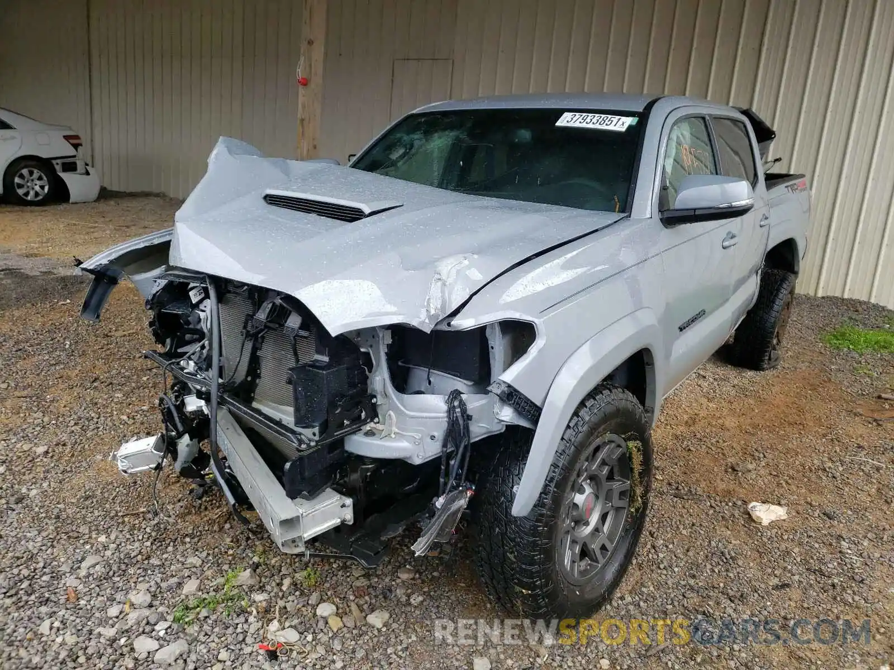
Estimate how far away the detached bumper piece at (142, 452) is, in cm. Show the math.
Opposite edges: (113, 459), (164, 451)
Physical span ≈ 20.8 cm
Apparent span = √((164 - 113)² + (459 - 451)²) = 52 px
Focal length ≈ 690 px
Distance = focal length × physical span / apparent span = 690 × 20.8 / 52 = 276.0 cm
